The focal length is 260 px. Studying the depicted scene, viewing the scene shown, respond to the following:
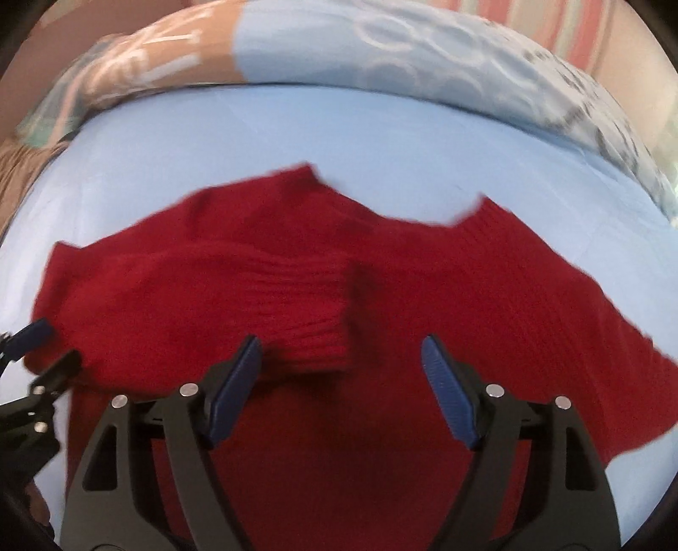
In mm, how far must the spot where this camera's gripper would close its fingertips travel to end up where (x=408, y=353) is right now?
36

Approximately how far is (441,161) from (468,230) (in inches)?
3.79

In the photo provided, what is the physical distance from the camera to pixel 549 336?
0.427ft

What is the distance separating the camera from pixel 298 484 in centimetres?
9.6

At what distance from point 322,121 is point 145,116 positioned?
1.158 ft

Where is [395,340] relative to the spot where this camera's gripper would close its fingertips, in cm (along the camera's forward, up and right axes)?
(0.3, 0.0, 2.8)

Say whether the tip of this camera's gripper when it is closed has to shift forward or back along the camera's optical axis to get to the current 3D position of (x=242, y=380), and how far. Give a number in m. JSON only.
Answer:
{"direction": "back", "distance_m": 0.041}

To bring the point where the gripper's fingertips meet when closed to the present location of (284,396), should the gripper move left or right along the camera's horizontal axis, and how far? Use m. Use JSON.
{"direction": "left", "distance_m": 0.029}

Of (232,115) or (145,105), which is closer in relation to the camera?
(232,115)

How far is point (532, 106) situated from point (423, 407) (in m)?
0.426

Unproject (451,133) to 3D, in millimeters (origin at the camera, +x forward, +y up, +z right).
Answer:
(261, 164, 134)

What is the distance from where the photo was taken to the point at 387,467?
101 millimetres

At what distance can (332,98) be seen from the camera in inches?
11.60

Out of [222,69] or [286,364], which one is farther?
[222,69]

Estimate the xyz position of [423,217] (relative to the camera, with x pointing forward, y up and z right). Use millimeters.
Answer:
(188, 40, 63)

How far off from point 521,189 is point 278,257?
9.78 inches

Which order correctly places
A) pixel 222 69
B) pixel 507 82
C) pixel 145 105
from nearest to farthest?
pixel 507 82, pixel 222 69, pixel 145 105

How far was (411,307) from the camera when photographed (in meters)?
0.143

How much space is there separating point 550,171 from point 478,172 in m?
0.145

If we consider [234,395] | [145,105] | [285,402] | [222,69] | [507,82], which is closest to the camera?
[234,395]

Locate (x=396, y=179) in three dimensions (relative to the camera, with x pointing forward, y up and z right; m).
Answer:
(0.209, 0.077, 0.049)

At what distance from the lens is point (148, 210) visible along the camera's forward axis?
0.191 meters

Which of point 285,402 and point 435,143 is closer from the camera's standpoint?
point 285,402

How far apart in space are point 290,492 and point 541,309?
7.45 inches

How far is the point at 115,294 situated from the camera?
0.142m

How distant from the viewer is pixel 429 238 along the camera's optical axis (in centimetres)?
16.9

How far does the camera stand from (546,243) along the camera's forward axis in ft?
0.599
